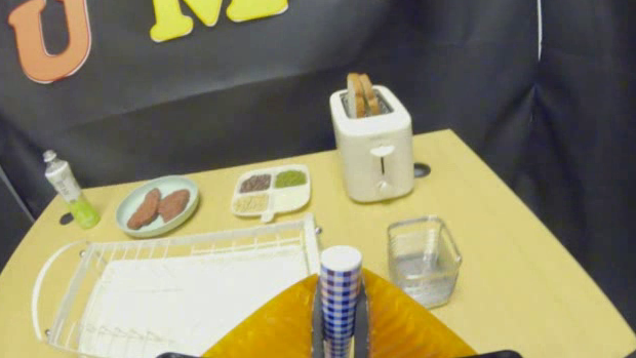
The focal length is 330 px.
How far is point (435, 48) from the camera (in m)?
0.800
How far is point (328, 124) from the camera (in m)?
0.824
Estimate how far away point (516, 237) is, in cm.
42.4
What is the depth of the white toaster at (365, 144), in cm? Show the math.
Physical size: about 12.0 cm
Edge pixels: (338, 149), (412, 136)
Apparent size = sqrt((412 - 338)^2 + (149 - 136)^2) = 75 px
Distance from the camera = focal length * physical size / apparent size = 330 * 12.0 / 75 = 52.8 cm
